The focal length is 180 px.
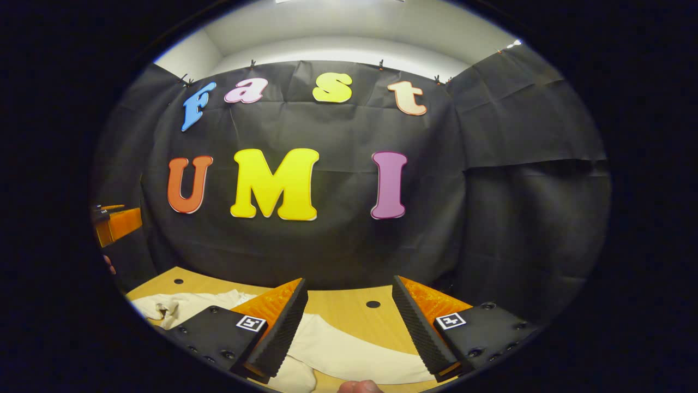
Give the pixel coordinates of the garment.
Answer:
(349,349)

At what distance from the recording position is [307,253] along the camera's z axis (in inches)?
26.12

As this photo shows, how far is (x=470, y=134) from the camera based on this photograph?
28.32 inches

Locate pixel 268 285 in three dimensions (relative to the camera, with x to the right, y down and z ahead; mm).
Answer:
(-361, 422, 631)

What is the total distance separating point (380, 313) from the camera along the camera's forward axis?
49.8 centimetres

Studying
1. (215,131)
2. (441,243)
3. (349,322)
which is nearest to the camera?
(349,322)

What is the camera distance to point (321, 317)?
45.8cm

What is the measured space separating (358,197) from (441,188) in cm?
42.5

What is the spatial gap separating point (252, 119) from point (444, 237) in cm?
110.4

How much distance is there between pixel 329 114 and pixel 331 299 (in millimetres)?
883

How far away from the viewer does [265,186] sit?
24.92 inches

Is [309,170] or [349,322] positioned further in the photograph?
[309,170]

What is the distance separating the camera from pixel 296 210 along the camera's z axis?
2.152 ft

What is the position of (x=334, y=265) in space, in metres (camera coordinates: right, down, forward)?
(-0.063, 0.303, 0.685)

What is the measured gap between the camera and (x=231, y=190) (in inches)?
23.96

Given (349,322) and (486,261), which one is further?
(486,261)

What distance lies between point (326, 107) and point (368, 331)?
990 mm

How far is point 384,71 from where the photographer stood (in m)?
0.762
